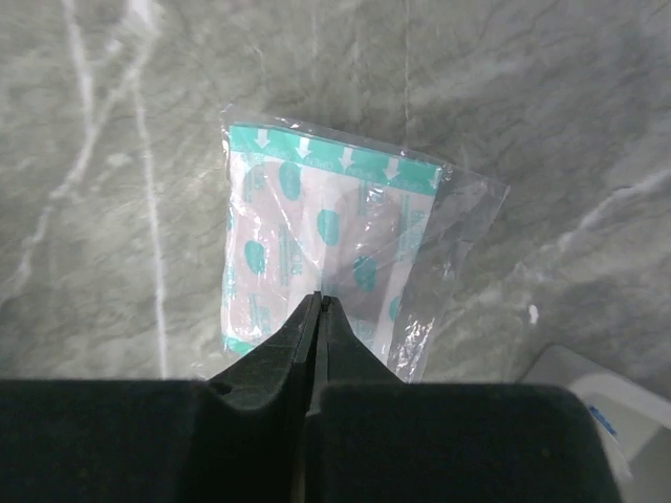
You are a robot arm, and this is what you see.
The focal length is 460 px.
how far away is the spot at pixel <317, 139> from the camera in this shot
About 14.9 cm.

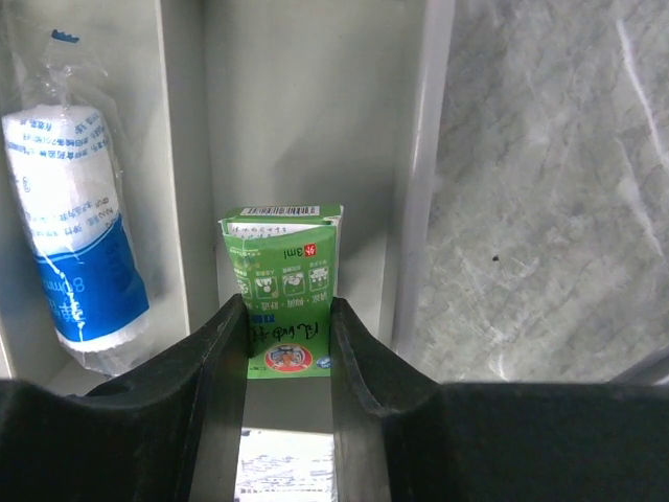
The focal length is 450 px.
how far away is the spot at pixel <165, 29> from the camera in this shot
About 12.7 cm.

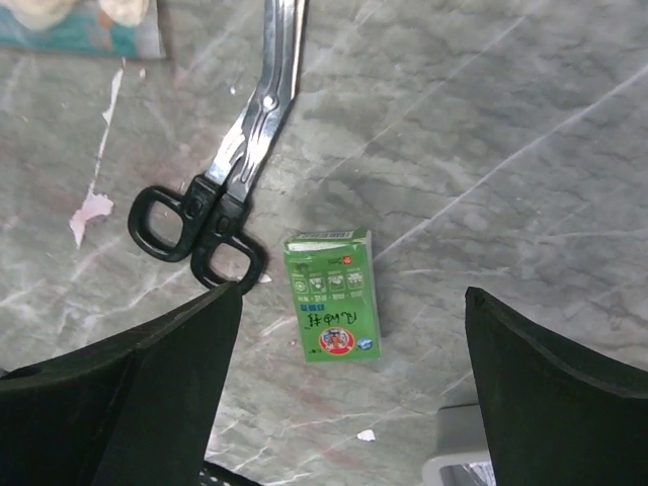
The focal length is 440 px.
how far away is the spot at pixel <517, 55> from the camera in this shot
About 14.8 cm.

